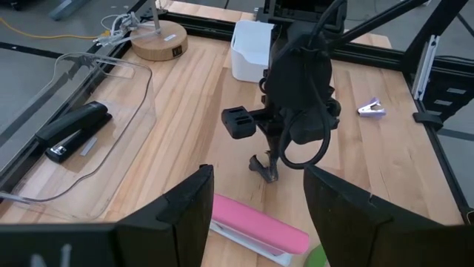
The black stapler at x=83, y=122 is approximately 0.056 metres in width.
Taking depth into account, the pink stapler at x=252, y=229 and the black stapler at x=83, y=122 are 0.338 metres apart.
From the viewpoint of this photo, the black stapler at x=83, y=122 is 0.410 metres away.
